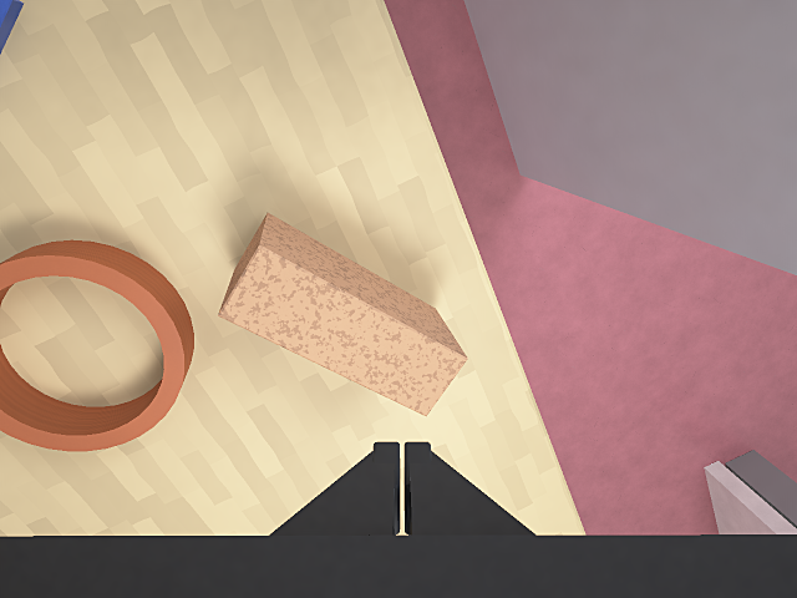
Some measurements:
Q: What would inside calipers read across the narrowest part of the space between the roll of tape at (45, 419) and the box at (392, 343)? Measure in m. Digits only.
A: 0.028
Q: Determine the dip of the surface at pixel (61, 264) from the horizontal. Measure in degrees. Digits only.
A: 0
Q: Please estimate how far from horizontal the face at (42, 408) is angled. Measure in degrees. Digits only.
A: 90
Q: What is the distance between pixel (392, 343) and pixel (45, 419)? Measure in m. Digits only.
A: 0.166
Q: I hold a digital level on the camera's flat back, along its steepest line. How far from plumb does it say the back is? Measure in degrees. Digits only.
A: 67
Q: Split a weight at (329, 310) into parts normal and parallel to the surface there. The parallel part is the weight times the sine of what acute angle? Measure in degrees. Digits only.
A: 0
